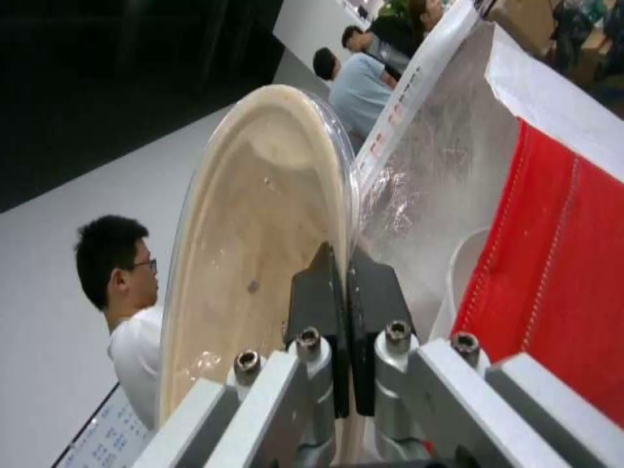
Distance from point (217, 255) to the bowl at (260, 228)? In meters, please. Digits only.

0.033

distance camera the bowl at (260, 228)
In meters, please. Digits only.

0.202

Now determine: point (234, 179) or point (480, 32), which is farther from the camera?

point (480, 32)

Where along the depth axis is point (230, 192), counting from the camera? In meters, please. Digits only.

0.201

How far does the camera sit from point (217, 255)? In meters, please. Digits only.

0.209

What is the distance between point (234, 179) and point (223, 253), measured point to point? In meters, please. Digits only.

0.039

